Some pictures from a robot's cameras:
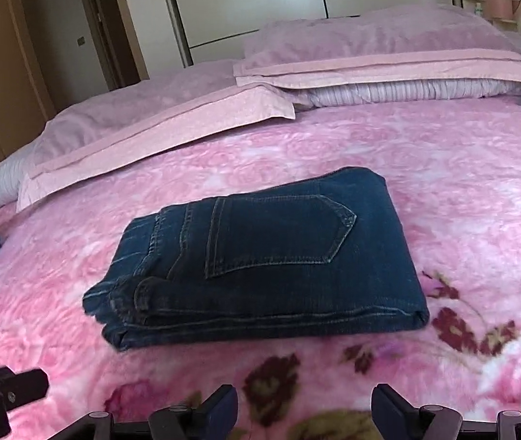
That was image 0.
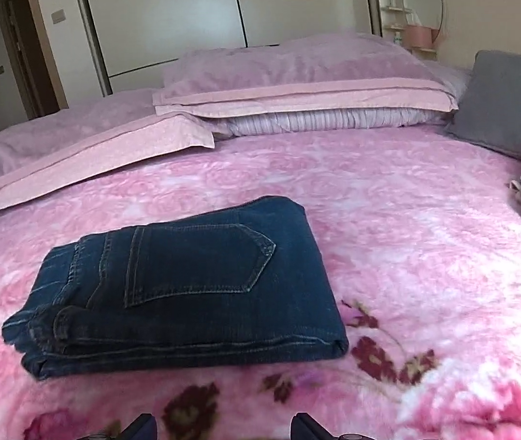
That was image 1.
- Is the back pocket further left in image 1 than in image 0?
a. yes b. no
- a.
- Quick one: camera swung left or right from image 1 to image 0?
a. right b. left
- b.
